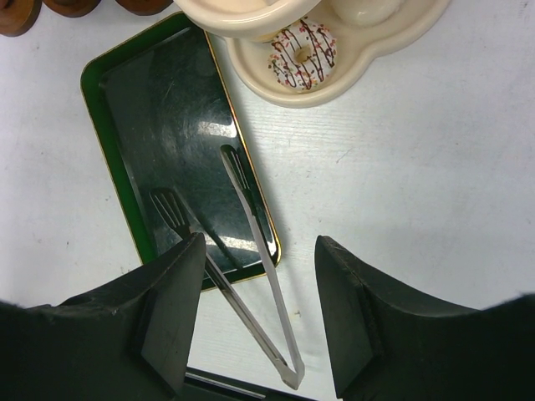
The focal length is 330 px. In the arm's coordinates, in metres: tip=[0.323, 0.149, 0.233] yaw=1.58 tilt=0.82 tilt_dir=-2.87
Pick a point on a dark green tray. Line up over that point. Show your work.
Dark green tray: at (160, 109)
Spot straight below the gripper: (318, 198)
Error right in the picture ~ -0.195 m
Error up in the picture ~ 0.108 m
Picture right, in the arm's axes = (cos(yaw), sin(yaw)) = (cos(1.58), sin(1.58)) = (-0.009, 1.000)
Picture up, in the arm's axes = (-sin(yaw), cos(yaw)) = (-1.000, -0.009)
Move = error right * picture right + error up * picture up = -0.195 * (-0.009, 1.000) + 0.108 * (-1.000, -0.009) = (-0.106, -0.196) m
New position = tip + move = (0.323, 0.149) + (-0.106, -0.196) = (0.217, -0.047) m
Distance to move = sqrt((-0.106)**2 + (-0.196)**2) = 0.223 m
Lined up before the move (within 0.02 m)? 0.223 >= 0.02, so no
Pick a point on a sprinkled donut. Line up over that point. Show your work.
Sprinkled donut: at (303, 56)
Spot straight below the gripper: (318, 198)
Error right in the picture ~ -0.013 m
Error up in the picture ~ 0.147 m
Picture right, in the arm's axes = (cos(yaw), sin(yaw)) = (cos(1.58), sin(1.58)) = (-0.009, 1.000)
Picture up, in the arm's axes = (-sin(yaw), cos(yaw)) = (-1.000, -0.009)
Move = error right * picture right + error up * picture up = -0.013 * (-0.009, 1.000) + 0.147 * (-1.000, -0.009) = (-0.147, -0.014) m
New position = tip + move = (0.323, 0.149) + (-0.147, -0.014) = (0.176, 0.135) m
Distance to move = sqrt((-0.147)**2 + (-0.014)**2) = 0.148 m
Lined up before the move (within 0.02 m)? 0.148 >= 0.02, so no
